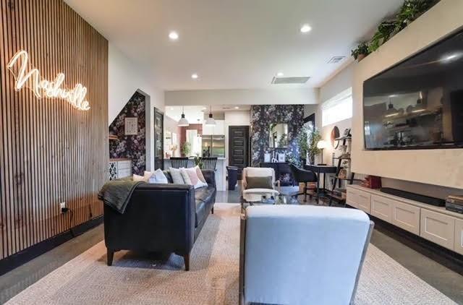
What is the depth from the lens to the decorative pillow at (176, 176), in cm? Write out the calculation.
Edges: (173, 167), (179, 184)
True span across the view: about 28.0 cm
Span in pixels = sqrt((179 - 173)^2 + (184 - 167)^2) = 18 px
Focal length: about 230 px
Distance = focal length * true span / span in pixels = 230 * 28.0 / 18 = 357.8 cm
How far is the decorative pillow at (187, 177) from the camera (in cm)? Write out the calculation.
Edges: (182, 168), (189, 185)
True span across the view: about 31.0 cm
Span in pixels = sqrt((189 - 182)^2 + (185 - 168)^2) = 18 px
Distance = focal length * true span / span in pixels = 230 * 31.0 / 18 = 396.1 cm
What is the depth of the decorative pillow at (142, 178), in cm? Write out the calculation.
Edges: (132, 178), (149, 177)
True span across the view: about 21.7 cm
Span in pixels = sqrt((149 - 132)^2 + (178 - 177)^2) = 17 px
Distance = focal length * true span / span in pixels = 230 * 21.7 / 17 = 293.6 cm
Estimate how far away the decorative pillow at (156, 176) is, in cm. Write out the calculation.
Edges: (144, 176), (166, 176)
True span across the view: about 29.8 cm
Span in pixels = 166 - 144 = 22 px
Distance = focal length * true span / span in pixels = 230 * 29.8 / 22 = 311.5 cm
